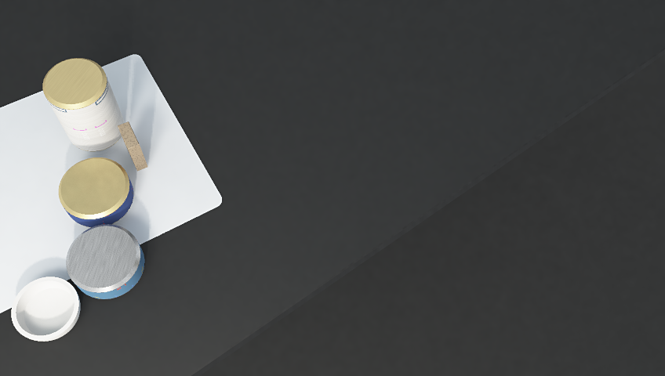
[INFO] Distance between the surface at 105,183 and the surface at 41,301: 6 in
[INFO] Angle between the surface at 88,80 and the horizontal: 0 degrees
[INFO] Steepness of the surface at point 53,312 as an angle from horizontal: 0 degrees
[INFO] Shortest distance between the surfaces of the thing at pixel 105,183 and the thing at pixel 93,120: 1 in
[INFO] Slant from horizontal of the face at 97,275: 0 degrees
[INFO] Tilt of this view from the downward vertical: 26 degrees
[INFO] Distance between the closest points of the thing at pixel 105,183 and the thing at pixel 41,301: 3 in
